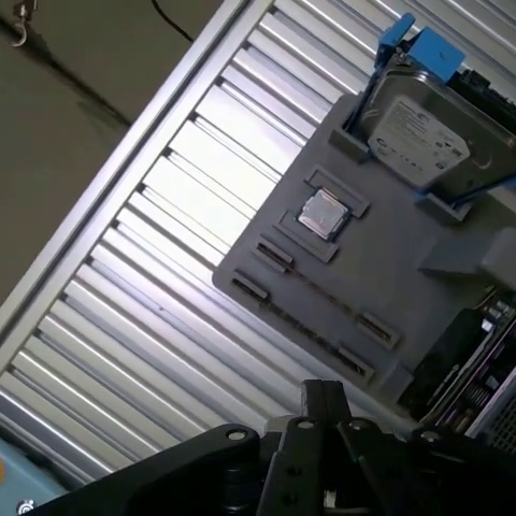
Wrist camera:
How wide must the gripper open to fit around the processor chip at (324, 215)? About 4 centimetres across.
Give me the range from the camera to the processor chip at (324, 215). I'd estimate 36 centimetres.
